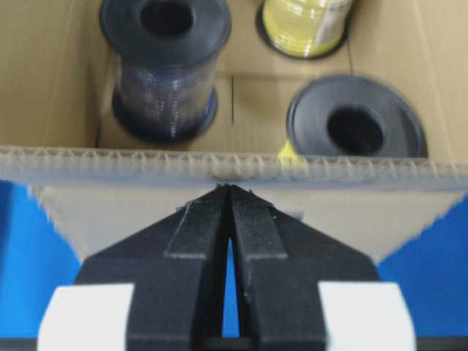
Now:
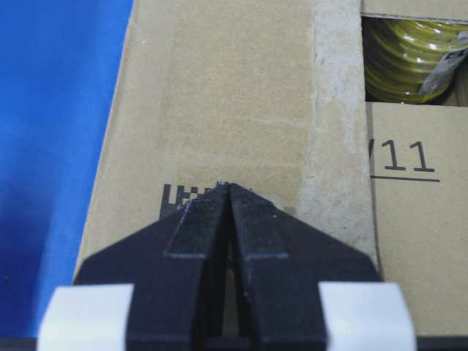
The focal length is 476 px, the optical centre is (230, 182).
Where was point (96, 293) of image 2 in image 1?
on the gripper
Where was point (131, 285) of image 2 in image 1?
on the gripper
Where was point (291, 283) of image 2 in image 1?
on the gripper
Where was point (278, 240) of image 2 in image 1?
on the gripper
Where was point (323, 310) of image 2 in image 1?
on the gripper
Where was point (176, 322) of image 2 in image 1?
on the gripper
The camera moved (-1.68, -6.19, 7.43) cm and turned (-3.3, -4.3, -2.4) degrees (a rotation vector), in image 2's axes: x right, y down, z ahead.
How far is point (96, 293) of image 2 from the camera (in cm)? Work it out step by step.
In image 1: it moves with the camera, so can't triangulate
Depth ~ 8.3 cm
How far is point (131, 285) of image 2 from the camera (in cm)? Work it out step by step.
In image 1: it moves with the camera, so can't triangulate
Depth ~ 8.6 cm
